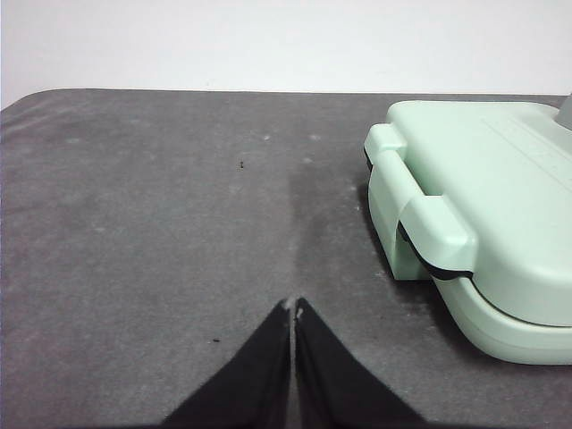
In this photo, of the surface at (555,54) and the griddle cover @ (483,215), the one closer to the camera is the griddle cover @ (483,215).
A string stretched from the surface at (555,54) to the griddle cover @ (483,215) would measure 626 millimeters.
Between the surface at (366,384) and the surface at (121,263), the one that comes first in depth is the surface at (366,384).
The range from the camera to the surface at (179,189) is 405 millimeters.
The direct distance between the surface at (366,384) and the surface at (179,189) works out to 357 millimeters.
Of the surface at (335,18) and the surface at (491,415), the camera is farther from the surface at (335,18).
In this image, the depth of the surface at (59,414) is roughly 212 millimeters.
